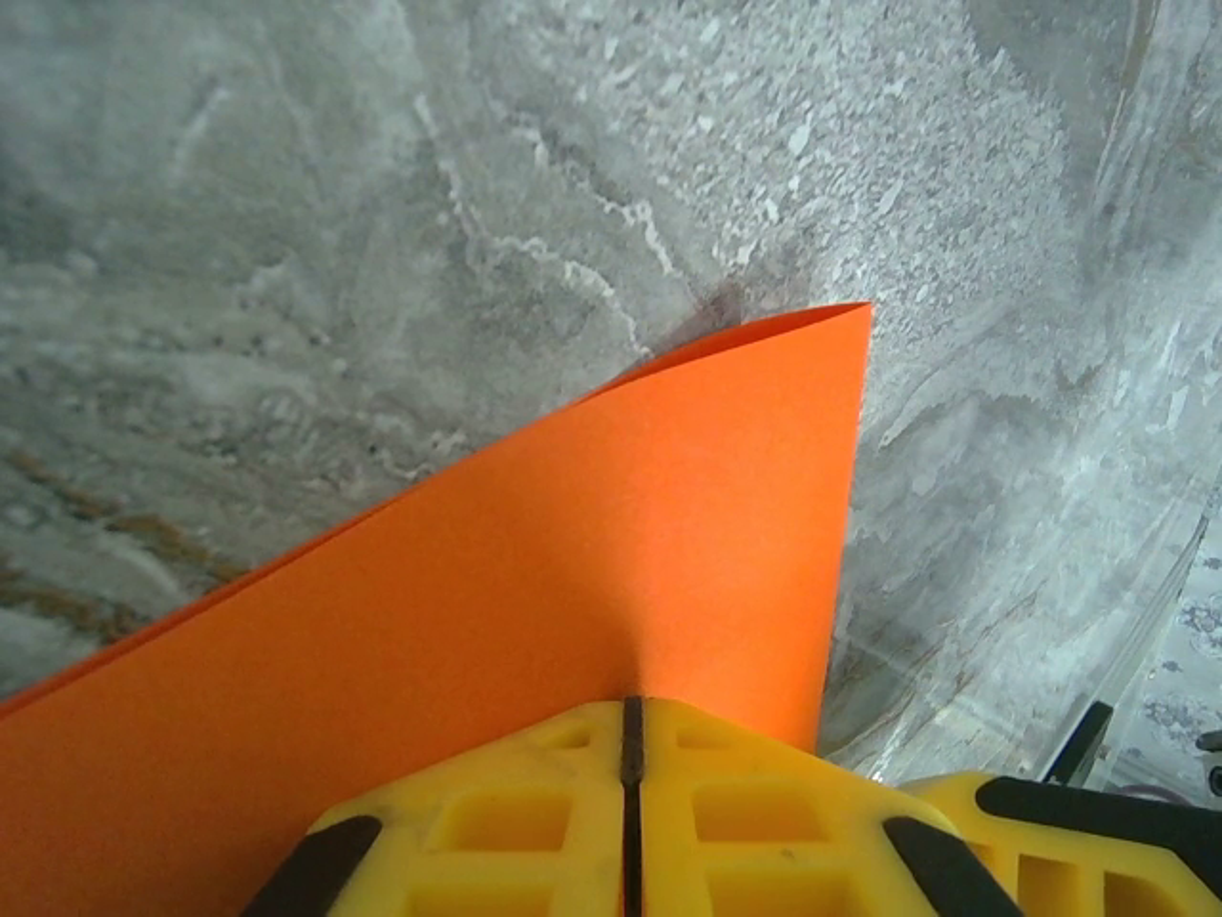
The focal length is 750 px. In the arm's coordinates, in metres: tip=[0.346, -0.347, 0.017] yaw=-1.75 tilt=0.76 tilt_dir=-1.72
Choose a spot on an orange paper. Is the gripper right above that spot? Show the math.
Orange paper: pixel (638, 545)
Where the gripper would land: (618, 732)
Offset right in the image ≈ 0.001 m
Offset up in the image ≈ 0.028 m
Image right, in the arm's axes = (cos(yaw), sin(yaw)) = (cos(-1.75), sin(-1.75)) = (-0.178, -0.984)
Image up, in the arm's axes = (-sin(yaw), cos(yaw)) = (0.984, -0.178)
Move = offset right * image right + offset up * image up = 0.001 * (-0.178, -0.984) + 0.028 * (0.984, -0.178) = (0.027, -0.006) m
Goal = tip + move = (0.346, -0.347) + (0.027, -0.006) = (0.373, -0.353) m
Length of the move = sqrt(0.027^2 + (-0.006)^2) = 0.028 m
Lined up (within 0.02 m)? 0.028 >= 0.02, so no
